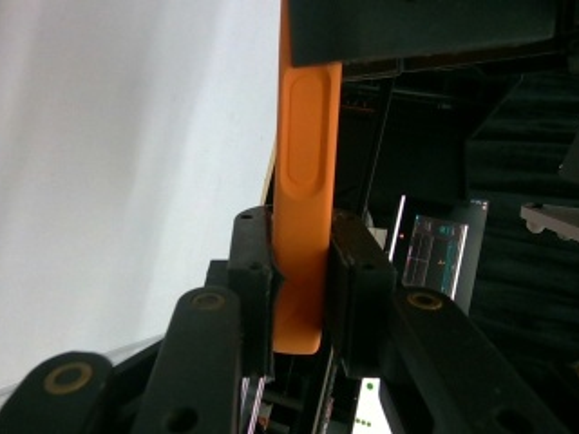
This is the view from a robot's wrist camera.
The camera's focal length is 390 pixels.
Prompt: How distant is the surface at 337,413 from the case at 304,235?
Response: About 1.816m.

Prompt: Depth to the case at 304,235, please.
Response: 0.085m from the camera.

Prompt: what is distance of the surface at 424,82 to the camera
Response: It's 1.948m away.

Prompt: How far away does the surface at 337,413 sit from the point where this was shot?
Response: I'd estimate 1.687m.

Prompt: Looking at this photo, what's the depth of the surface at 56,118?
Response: 0.159m from the camera.

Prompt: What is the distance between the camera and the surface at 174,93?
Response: About 0.244m from the camera.

